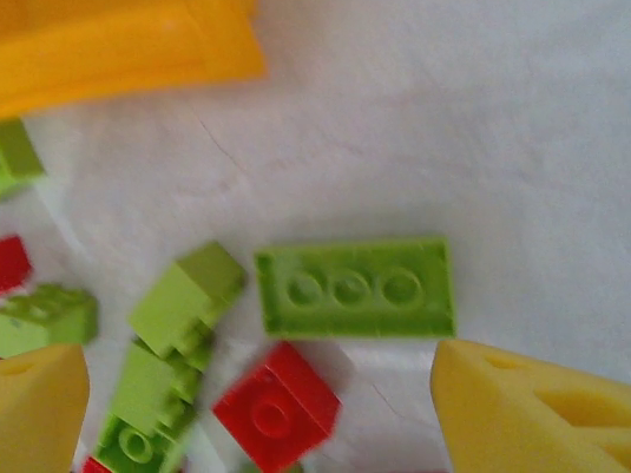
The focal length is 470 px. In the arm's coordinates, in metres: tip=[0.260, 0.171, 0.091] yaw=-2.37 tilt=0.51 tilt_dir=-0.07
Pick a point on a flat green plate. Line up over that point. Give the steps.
Flat green plate: at (356, 287)
Spot straight below the gripper: (326, 279)
Error right in the image ~ 0.009 m
Error up in the image ~ -0.002 m
Image right, in the arm's axes = (cos(yaw), sin(yaw)) = (cos(-2.37), sin(-2.37)) = (-0.717, -0.697)
Image up, in the arm's axes = (-sin(yaw), cos(yaw)) = (0.697, -0.717)
Move = error right * image right + error up * image up = 0.009 * (-0.717, -0.697) + (-0.002) * (0.697, -0.717) = (-0.008, -0.005) m
Target = tip + move = (0.260, 0.171) + (-0.008, -0.005) = (0.252, 0.166) m
Length of the move = sqrt((-0.008)**2 + (-0.005)**2) = 0.009 m
Lined up before the move (within 0.02 m)? 0.009 < 0.02, so yes
